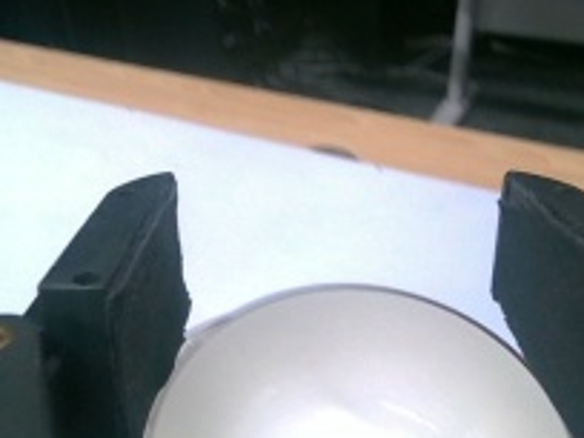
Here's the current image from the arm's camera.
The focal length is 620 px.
[request] is the camera less than 90 millimeters away from the point at (365, 422)
[reply] no
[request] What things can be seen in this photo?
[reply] A shiny, pale rounded object, two black gripper jaws, a white surface with a wooden edge, and a grey pole or leg in the dark background.
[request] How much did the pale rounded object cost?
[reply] Can't tell from the photo.
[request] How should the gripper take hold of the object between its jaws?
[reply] Gently, closing evenly on both sides.
